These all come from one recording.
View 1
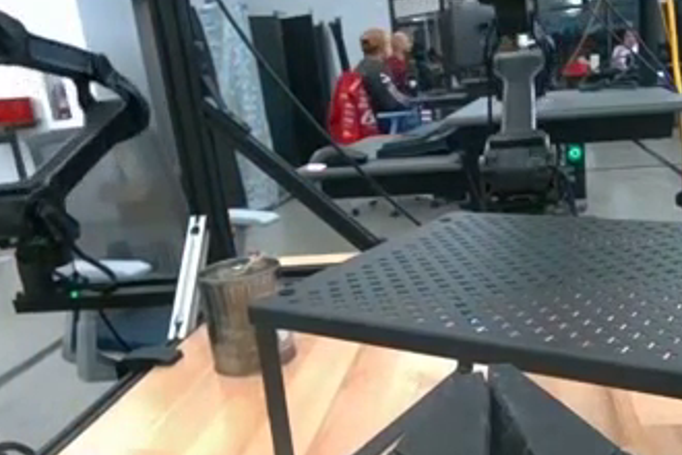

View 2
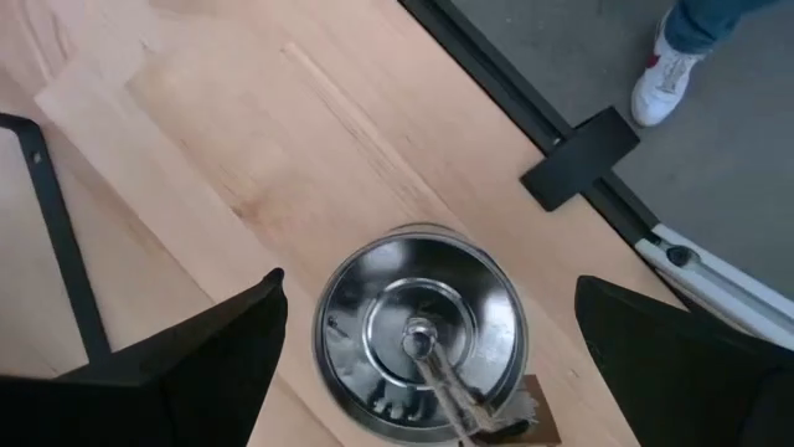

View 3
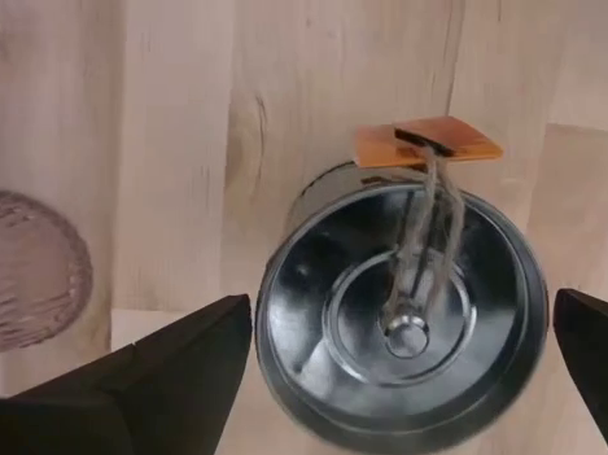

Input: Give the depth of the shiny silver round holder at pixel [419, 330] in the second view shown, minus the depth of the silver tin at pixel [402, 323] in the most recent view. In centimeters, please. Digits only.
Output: 3.5
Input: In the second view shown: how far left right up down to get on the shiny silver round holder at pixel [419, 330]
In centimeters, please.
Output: left 0.3, down 2.6
